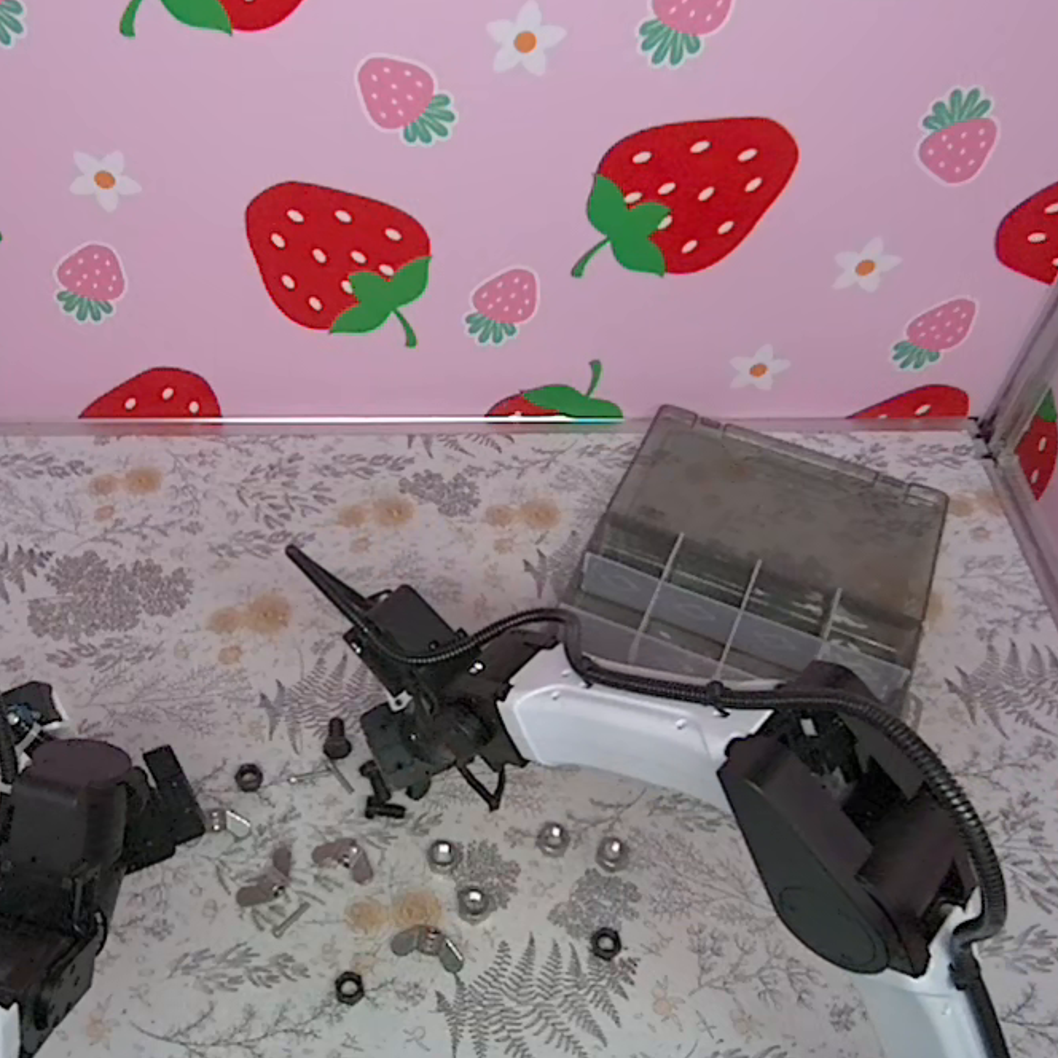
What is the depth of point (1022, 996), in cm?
86.5
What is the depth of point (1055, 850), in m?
0.942
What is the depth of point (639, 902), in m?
0.912
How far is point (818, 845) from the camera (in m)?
0.544
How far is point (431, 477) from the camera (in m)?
1.194
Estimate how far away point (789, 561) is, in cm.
112.2
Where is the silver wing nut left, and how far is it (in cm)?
(265, 885), 90.6 cm
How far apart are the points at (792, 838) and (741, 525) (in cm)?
66.0
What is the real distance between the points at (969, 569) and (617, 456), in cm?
35.5
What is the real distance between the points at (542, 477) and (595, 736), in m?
0.578
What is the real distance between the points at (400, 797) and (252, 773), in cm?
12.6
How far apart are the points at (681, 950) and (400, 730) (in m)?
0.273
